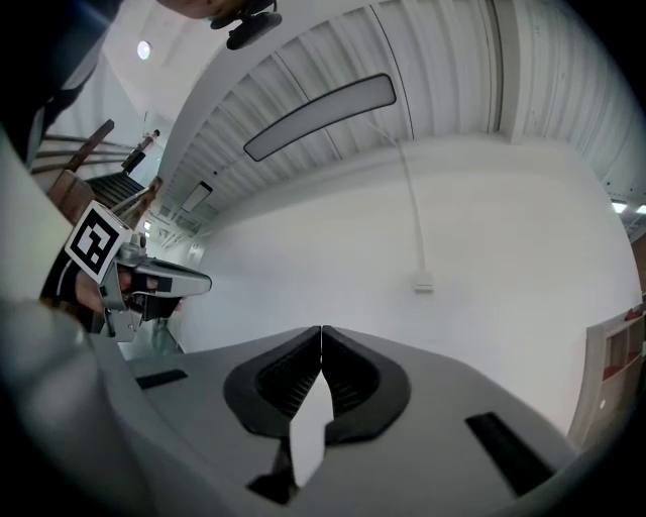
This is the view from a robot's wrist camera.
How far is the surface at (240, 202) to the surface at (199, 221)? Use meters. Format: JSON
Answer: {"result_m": 1.47}
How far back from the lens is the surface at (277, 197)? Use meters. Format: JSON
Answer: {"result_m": 1.58}
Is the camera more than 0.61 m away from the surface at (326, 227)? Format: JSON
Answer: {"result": true}
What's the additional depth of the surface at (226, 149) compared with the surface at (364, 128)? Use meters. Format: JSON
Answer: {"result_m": 0.30}
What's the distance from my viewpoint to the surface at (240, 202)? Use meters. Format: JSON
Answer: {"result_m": 2.12}
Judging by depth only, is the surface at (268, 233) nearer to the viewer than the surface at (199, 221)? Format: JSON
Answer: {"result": true}
